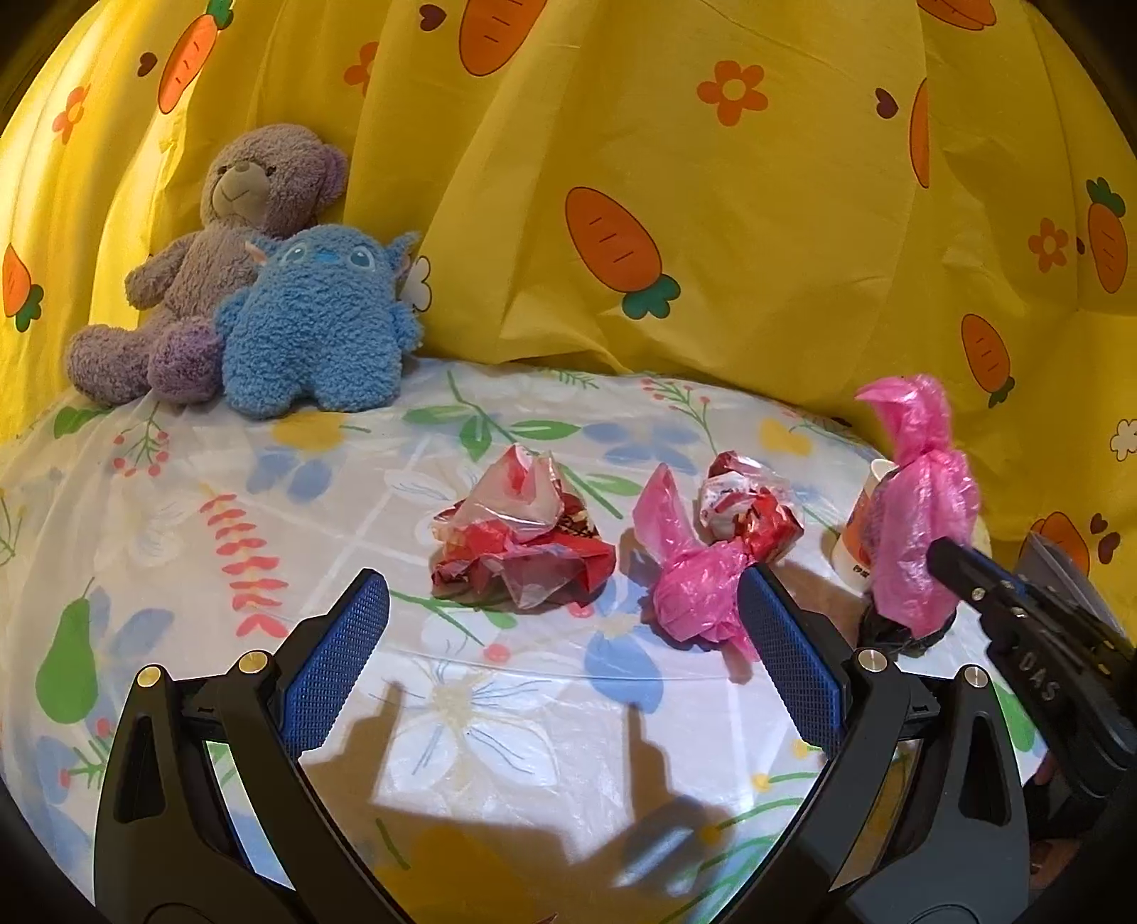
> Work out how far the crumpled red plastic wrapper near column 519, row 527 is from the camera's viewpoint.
About 17.6 cm.
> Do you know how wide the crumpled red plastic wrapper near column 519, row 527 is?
About 6.8 cm.
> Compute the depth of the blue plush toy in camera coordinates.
About 30.1 cm.
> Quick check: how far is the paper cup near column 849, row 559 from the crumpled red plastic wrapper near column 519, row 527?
About 23.7 cm.
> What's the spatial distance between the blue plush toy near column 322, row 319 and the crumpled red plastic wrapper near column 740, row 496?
About 34.0 cm.
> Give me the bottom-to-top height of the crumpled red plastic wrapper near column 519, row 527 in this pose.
About 6.5 cm.
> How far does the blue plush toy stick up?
About 12.9 cm.
